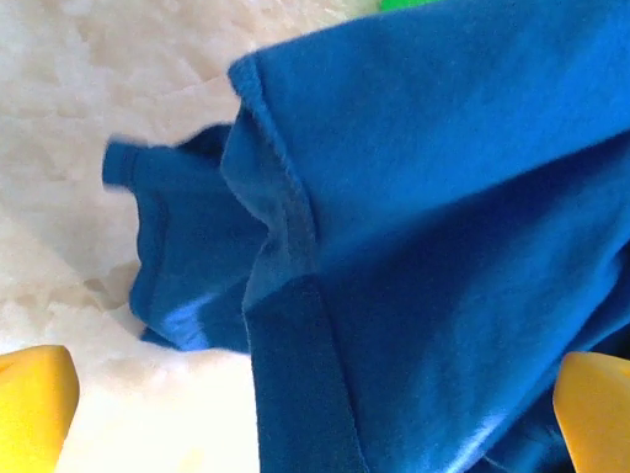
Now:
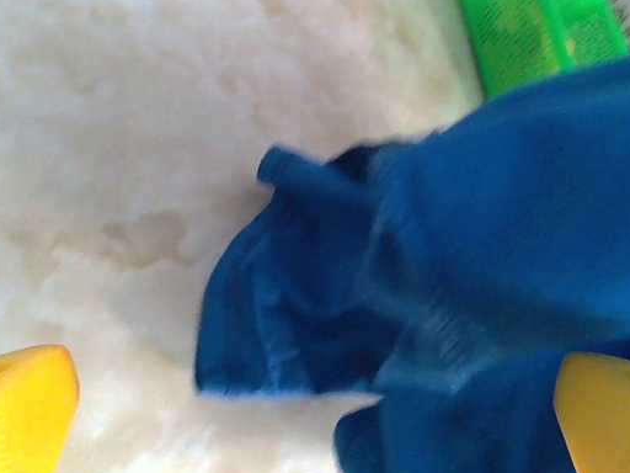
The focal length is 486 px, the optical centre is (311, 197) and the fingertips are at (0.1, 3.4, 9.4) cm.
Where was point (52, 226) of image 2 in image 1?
[45, 288]
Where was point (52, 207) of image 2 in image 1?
[44, 274]
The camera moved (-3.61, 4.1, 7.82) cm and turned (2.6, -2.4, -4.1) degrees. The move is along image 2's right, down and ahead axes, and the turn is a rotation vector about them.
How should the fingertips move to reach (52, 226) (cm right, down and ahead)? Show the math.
In image 1: (45, 288)
Lens distortion: small
Without the rotation = (45, 288) rotated by (-2.6, 2.4, 4.1) degrees = (62, 290)
Disparity in y = 290 - 226 = 64 px
Pixels from centre = 290 - 197 = 93 px
Depth = (focal length * move down - pixels from centre * move ahead) / disparity = (486 * 4.1 - 93 * 7.82) / 64 = (1992.6 - 727.26) / 64 = 1265.34 / 64 = 19.8 cm
Right of the camera = (x - centre x) * depth / focal length = (52 - 311) * 19.8 / 486 = -10.6 cm
Down from the camera = (y - centre y) * depth / focal length = (226 - 197) * 19.8 / 486 = 1.2 cm
From the fingertips = (right, down, depth) - fingertips = (-10.6, 1.2, 19.8) - (0.1, 3.4, 9.4) = (-10.7, -2.2, 10.4) cm
If I closed now, would that point be between the fingertips? no
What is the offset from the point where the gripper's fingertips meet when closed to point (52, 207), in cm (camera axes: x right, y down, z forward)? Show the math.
In image 1: (44, 274)
Lens distortion: small
Without the rotation = (44, 274) rotated by (-2.6, 2.4, 4.1) degrees = (63, 276)
Disparity in y = 276 - 207 = 69 px
Pixels from centre = 276 - 197 = 79 px
Depth = (focal length * move down - pixels from centre * move ahead) / disparity = (486 * 4.1 - 79 * 7.82) / 69 = (1992.6 - 617.78) / 69 = 1374.82 / 69 = 19.9 cm
Right of the camera = (x - centre x) * depth / focal length = (52 - 311) * 19.9 / 486 = -10.6 cm
Down from the camera = (y - centre y) * depth / focal length = (207 - 197) * 19.9 / 486 = 0.4 cm
From the fingertips = (right, down, depth) - fingertips = (-10.6, 0.4, 19.9) - (0.1, 3.4, 9.4) = (-10.7, -3.0, 10.5) cm
If I closed now, would that point be between the fingertips? no
